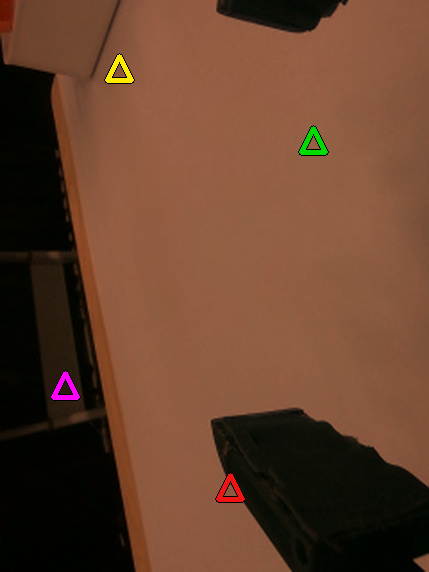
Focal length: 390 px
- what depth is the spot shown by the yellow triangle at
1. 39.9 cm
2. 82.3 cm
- 1
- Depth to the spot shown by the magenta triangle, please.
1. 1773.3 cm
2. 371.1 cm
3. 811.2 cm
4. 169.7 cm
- 4
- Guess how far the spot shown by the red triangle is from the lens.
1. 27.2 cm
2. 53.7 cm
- 1
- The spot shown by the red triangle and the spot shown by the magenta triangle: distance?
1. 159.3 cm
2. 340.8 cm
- 1
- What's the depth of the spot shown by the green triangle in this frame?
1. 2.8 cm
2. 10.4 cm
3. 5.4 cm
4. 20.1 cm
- 4
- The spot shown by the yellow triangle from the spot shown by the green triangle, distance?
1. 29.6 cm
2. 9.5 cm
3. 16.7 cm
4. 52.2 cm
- 1
